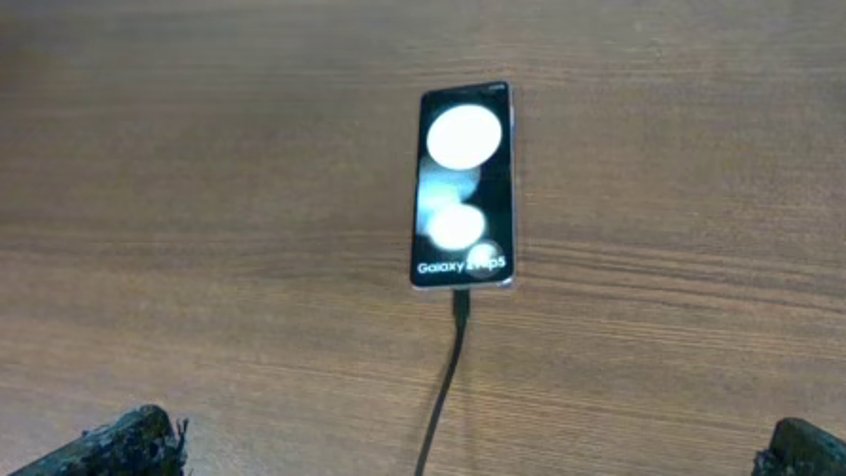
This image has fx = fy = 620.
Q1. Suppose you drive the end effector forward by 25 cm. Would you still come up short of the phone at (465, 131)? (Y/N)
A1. Y

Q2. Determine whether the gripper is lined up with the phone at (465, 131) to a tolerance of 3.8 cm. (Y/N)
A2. N

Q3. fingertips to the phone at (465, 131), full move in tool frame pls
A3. 0.9 cm left / 6.2 cm down / 37.7 cm forward

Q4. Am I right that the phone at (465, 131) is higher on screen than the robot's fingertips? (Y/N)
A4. Y

